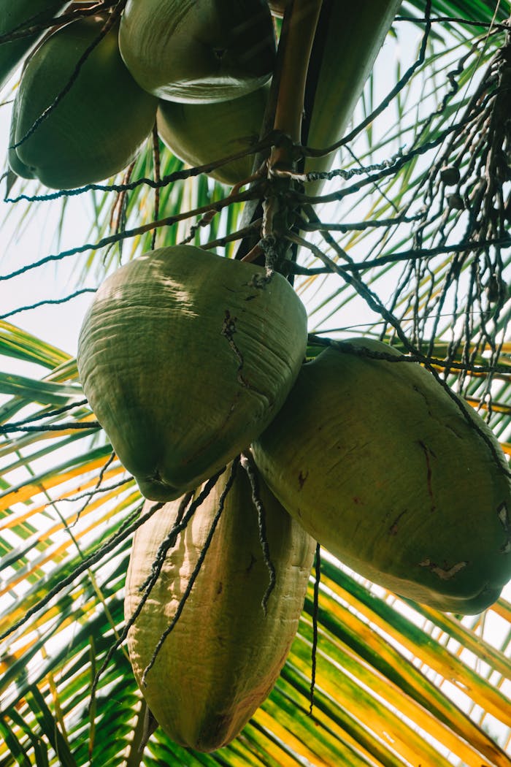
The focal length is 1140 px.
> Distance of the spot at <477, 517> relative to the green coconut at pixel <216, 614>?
0.245m
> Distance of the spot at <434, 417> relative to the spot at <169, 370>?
0.226m
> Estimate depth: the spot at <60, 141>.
1.090m
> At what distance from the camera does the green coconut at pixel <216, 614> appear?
0.954m
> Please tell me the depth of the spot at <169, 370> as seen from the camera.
0.789m
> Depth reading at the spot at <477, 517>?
0.846m
